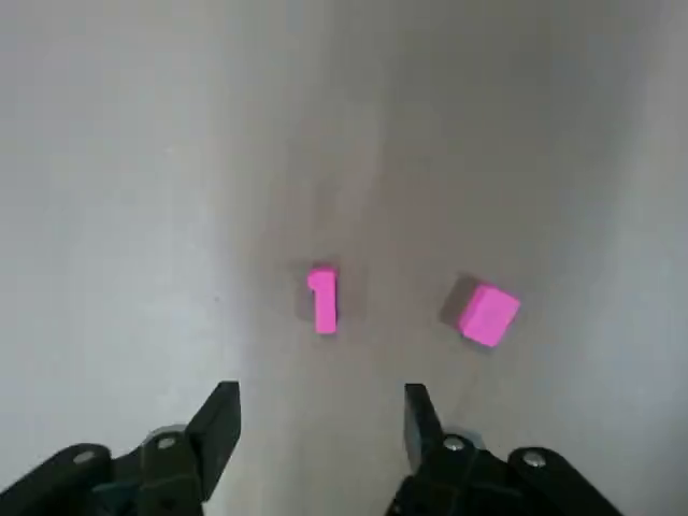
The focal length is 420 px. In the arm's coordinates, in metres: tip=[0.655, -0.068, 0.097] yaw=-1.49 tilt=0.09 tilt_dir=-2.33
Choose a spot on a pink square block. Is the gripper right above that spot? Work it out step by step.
Pink square block: at (488, 314)
Going straight down, the gripper lands at: (324, 321)
Offset right in the picture ~ 0.097 m
Offset up in the picture ~ 0.003 m
Picture right, in the arm's axes = (cos(yaw), sin(yaw)) = (cos(-1.49), sin(-1.49)) = (0.081, -0.997)
Picture up, in the arm's axes = (-sin(yaw), cos(yaw)) = (0.997, 0.081)
Move = offset right * picture right + offset up * picture up = 0.097 * (0.081, -0.997) + 0.003 * (0.997, 0.081) = (0.011, -0.096) m
Goal = tip + move = (0.655, -0.068) + (0.011, -0.096) = (0.666, -0.164) m
Distance to move = sqrt(0.011**2 + (-0.096)**2) = 0.097 m
Lined up (within 0.02 m)? 0.097 >= 0.02, so no
